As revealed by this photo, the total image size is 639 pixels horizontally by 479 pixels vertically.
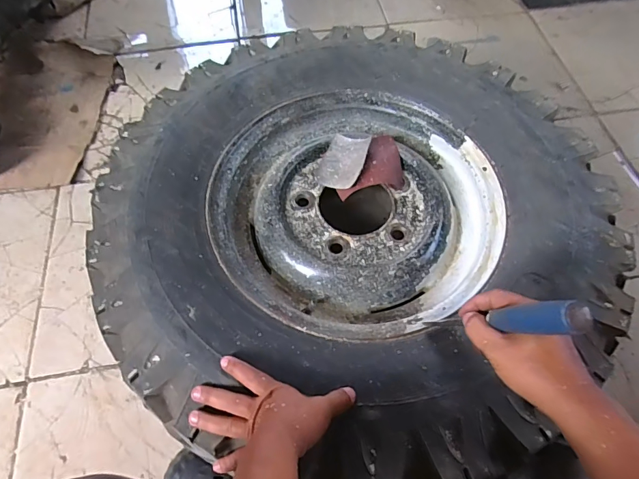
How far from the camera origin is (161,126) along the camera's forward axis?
2.173 feet

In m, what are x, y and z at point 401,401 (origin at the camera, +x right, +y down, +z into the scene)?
(0.090, 0.179, 0.463)

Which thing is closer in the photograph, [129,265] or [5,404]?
[129,265]

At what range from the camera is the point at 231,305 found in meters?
0.529

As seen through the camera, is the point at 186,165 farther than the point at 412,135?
No

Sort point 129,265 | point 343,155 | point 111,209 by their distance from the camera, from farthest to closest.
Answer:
point 343,155 → point 111,209 → point 129,265

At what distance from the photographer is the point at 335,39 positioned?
77.1 cm

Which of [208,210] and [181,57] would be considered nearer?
[208,210]

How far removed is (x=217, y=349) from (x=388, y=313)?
0.804ft

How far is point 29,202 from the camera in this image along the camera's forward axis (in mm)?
845

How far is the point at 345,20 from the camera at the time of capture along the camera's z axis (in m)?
1.137

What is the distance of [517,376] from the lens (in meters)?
0.351

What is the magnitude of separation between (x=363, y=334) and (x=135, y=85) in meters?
0.851

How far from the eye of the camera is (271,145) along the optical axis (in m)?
0.731

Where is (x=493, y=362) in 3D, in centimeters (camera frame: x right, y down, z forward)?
(15.3, 10.8, 36.8)

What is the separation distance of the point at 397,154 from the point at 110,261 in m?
0.457

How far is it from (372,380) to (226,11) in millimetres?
1066

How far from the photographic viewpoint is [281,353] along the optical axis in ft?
1.611

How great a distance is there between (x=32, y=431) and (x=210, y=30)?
975 mm

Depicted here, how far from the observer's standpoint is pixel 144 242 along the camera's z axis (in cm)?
55.5

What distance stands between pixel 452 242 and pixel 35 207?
799mm

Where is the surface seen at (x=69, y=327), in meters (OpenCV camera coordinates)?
(-0.428, 0.151, 0.715)

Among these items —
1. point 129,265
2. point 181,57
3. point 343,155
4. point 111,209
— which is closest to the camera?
point 129,265
